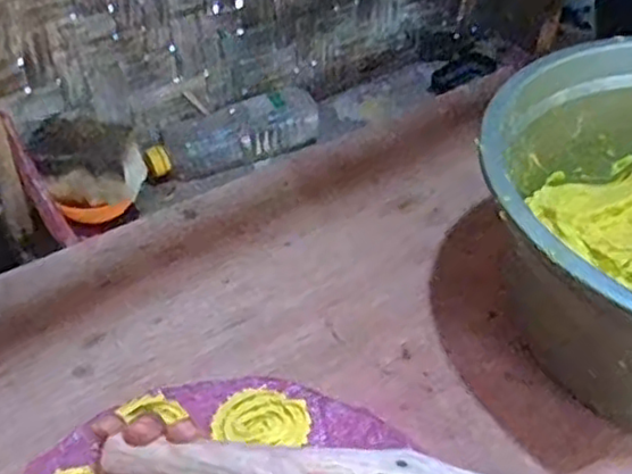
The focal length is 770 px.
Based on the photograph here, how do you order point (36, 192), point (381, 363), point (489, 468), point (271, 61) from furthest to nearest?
1. point (271, 61)
2. point (36, 192)
3. point (381, 363)
4. point (489, 468)

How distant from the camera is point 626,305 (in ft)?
1.656

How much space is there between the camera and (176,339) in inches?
27.27

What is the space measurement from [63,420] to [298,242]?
285 millimetres

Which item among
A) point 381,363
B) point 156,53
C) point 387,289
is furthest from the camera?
point 156,53

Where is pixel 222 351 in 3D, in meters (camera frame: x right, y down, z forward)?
(-0.083, 0.102, 0.683)

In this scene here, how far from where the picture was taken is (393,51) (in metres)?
1.183

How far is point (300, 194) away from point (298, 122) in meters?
0.195

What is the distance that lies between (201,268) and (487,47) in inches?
28.66

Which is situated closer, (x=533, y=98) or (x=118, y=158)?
(x=533, y=98)

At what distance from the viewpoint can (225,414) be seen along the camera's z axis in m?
0.619

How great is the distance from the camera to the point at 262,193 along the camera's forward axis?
851mm

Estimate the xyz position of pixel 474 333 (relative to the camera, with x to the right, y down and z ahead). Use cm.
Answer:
(14.7, 8.9, 70.2)

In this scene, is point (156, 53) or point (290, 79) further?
point (290, 79)

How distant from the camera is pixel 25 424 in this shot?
63.8 cm

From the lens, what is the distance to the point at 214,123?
1.011 m

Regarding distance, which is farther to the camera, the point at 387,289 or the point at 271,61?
the point at 271,61

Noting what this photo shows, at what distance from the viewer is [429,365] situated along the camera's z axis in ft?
2.213

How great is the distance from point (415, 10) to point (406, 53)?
0.065 metres

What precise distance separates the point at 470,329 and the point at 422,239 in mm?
142

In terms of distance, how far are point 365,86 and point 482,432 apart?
673mm

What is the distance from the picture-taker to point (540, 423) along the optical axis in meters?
0.651

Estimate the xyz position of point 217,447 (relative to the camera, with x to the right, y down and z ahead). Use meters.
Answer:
(-0.049, 0.105, 0.383)
